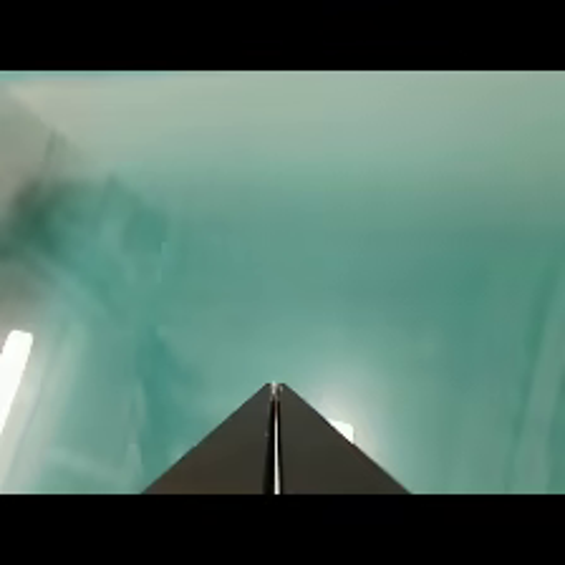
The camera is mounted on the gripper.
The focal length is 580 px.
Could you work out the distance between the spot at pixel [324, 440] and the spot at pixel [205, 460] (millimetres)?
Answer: About 27 millimeters.
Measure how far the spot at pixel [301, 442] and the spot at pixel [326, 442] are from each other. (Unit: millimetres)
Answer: About 5 millimeters apart.
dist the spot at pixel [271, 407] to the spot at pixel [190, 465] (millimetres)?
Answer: Close to 38 millimeters.
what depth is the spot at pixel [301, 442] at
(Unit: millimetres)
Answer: I'd estimate 126 millimeters.
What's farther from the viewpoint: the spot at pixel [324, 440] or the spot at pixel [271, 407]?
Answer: The spot at pixel [271, 407] is the more distant one.
